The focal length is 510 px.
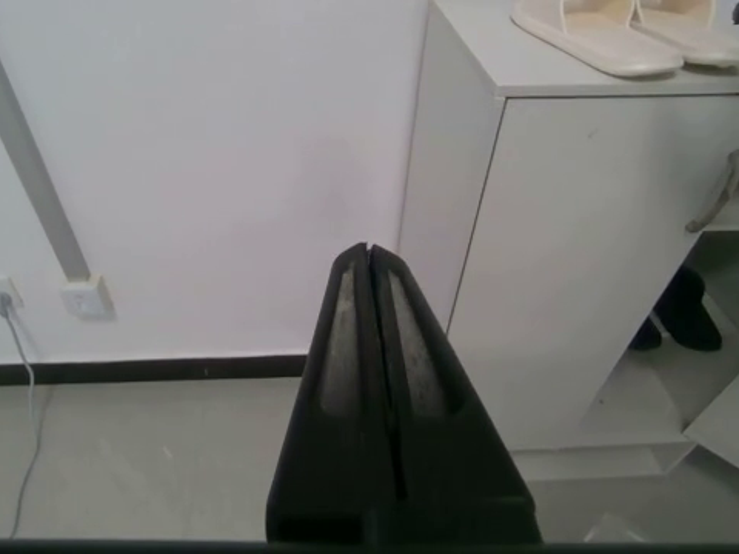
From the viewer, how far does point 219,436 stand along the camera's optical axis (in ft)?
3.43

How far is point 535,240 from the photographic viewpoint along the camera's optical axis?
58.6cm

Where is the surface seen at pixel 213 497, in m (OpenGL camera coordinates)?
(-0.315, -0.441, -0.964)

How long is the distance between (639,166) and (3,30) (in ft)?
2.62

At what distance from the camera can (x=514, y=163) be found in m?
0.51

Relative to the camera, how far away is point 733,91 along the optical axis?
0.50 metres

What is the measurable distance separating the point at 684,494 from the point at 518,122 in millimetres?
1027

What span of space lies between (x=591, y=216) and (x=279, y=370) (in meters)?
0.78

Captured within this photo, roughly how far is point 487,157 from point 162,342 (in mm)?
825

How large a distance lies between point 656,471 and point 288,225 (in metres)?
0.96

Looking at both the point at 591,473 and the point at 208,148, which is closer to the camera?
the point at 208,148

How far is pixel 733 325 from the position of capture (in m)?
0.88

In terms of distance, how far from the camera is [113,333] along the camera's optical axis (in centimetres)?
100.5

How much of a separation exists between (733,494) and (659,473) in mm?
152

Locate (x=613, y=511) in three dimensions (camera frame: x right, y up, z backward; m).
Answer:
(0.500, -0.487, -1.069)

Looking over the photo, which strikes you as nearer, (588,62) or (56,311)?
(588,62)

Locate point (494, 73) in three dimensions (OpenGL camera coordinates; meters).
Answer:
(0.113, 0.189, -0.475)

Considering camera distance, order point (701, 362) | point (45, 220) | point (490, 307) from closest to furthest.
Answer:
point (490, 307), point (45, 220), point (701, 362)

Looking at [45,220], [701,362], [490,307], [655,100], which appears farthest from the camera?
[701,362]

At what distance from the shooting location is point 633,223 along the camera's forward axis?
0.59m

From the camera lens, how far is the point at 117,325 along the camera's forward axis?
39.10 inches

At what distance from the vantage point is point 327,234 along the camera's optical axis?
916mm

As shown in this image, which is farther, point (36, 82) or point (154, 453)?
point (154, 453)
